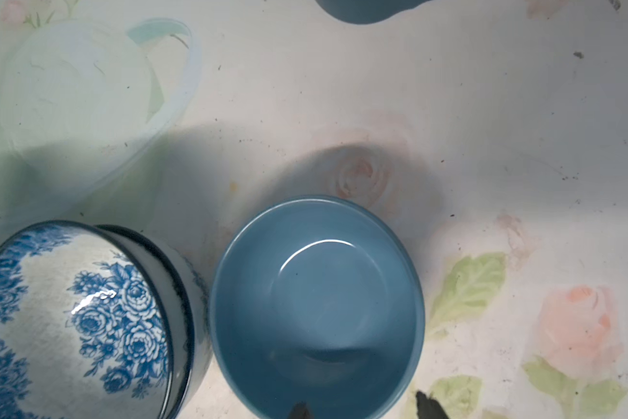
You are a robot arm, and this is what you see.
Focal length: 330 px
In this image, the plain blue bowl near (316,309) sits on the gripper's left.
The sideways correction needed to align the end effector with the blue-floral bowl near (88,317) is 16.4 centimetres left.
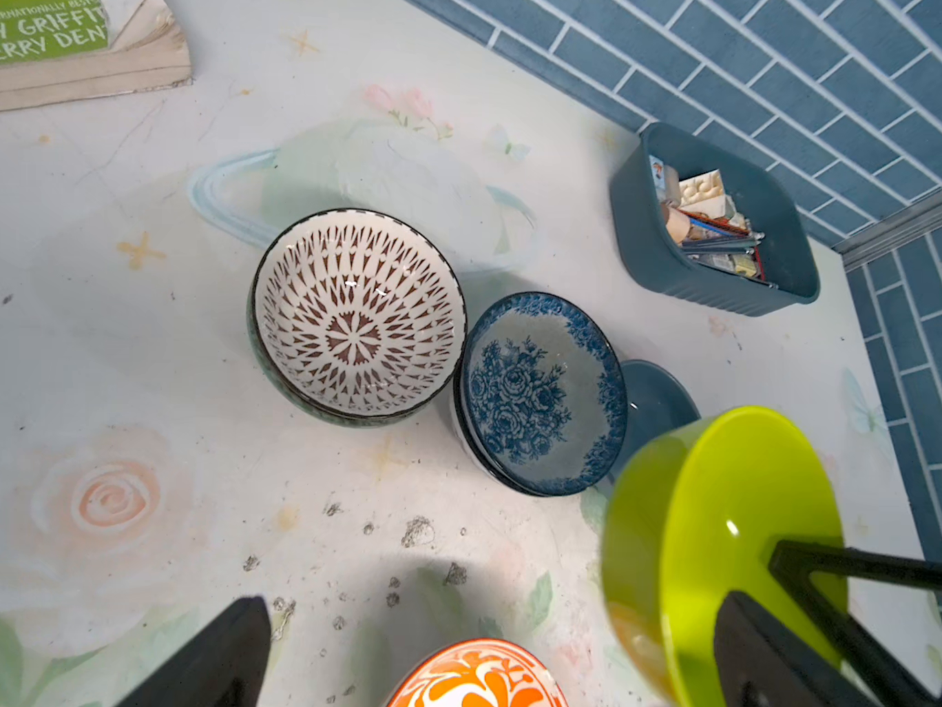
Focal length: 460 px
In this image, the blue-floral bowl near (542,377) sits on the gripper's right.
The sideways correction needed to align the end effector with the leaf-patterned bowl near (483,681) is 0.3 centimetres left.
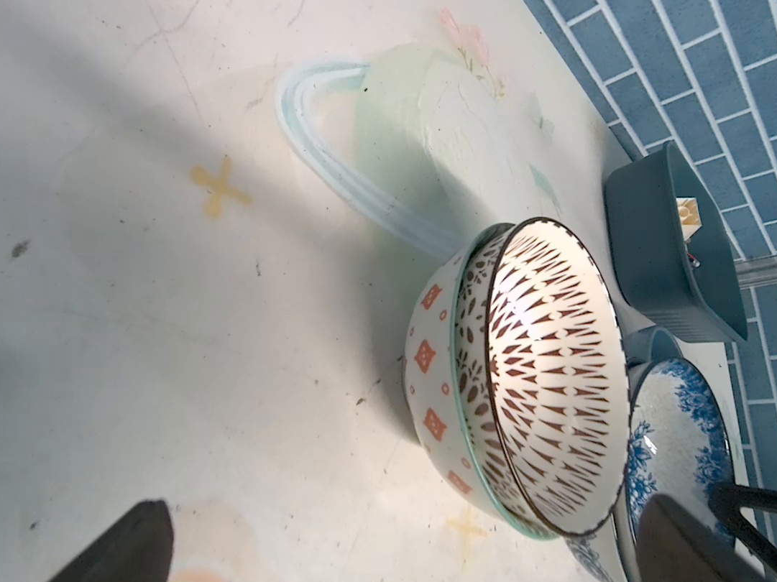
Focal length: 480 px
The sideways correction needed to align the end effector with the patterned outer bowl near (428,367) is 1.0 centimetres right.
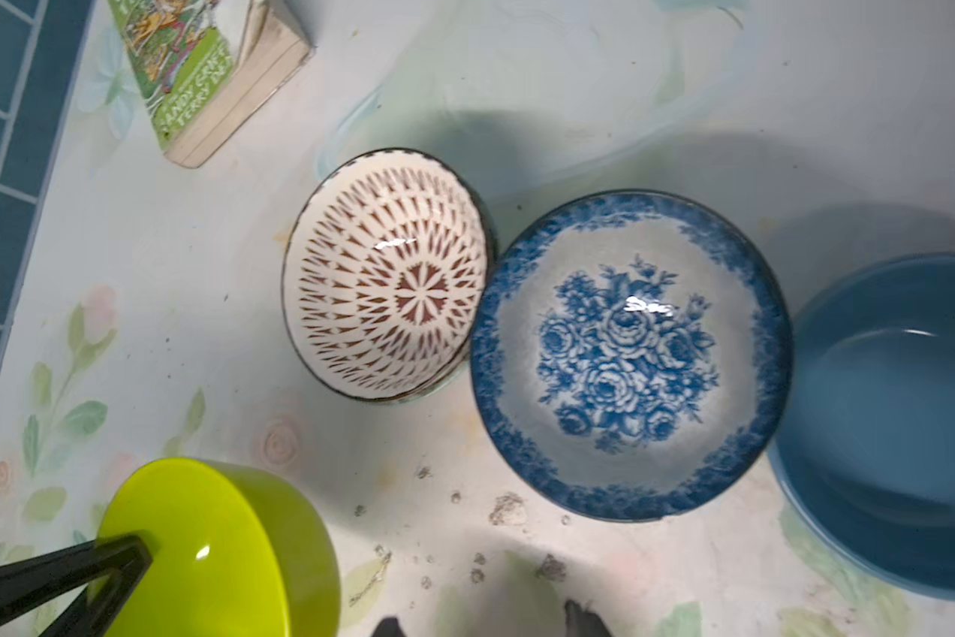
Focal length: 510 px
The sideways correction needed to align the end effector with the blue-floral bowl near (631,344) is 7.2 centimetres right.
